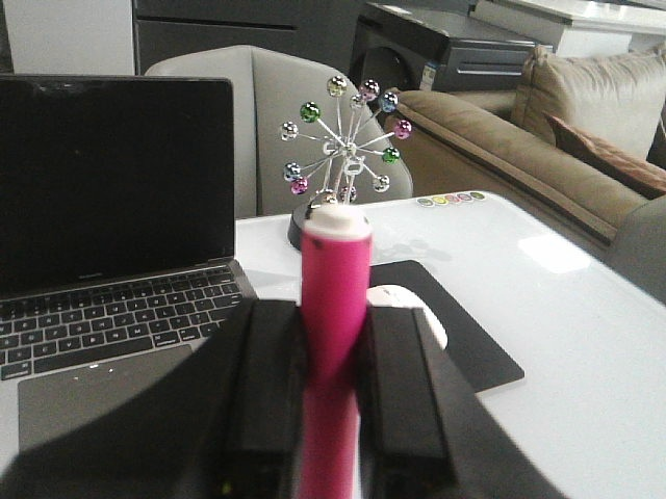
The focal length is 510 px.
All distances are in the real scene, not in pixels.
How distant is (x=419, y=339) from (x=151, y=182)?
47.4cm

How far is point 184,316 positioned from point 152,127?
0.19 metres

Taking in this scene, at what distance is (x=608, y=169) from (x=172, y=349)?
45.44 inches

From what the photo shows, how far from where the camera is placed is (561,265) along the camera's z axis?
2.389 ft

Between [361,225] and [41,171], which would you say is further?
[41,171]

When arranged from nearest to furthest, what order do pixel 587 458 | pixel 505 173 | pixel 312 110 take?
pixel 587 458 < pixel 312 110 < pixel 505 173

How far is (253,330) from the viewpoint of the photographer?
0.10 m

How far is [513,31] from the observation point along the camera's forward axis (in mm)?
2164

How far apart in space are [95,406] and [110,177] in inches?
8.50

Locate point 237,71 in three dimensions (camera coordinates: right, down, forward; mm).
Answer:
(-158, -255, 840)

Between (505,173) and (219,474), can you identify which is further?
(505,173)

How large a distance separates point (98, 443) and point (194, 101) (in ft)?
1.59

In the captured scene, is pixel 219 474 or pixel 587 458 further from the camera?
pixel 587 458

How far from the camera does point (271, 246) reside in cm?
65.0

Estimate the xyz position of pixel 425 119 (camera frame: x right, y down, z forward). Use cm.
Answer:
(28.1, -33.1, 157.4)

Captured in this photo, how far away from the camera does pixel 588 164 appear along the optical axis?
1276 millimetres

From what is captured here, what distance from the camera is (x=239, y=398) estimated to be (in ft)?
0.27

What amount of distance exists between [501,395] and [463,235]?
0.992 ft

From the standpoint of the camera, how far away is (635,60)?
1.95 m

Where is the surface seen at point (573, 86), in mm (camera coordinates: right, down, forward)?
(761, -443, 1632)

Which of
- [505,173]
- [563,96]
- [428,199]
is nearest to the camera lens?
[428,199]

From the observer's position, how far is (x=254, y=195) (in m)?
0.89

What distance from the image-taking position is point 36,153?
0.46 m
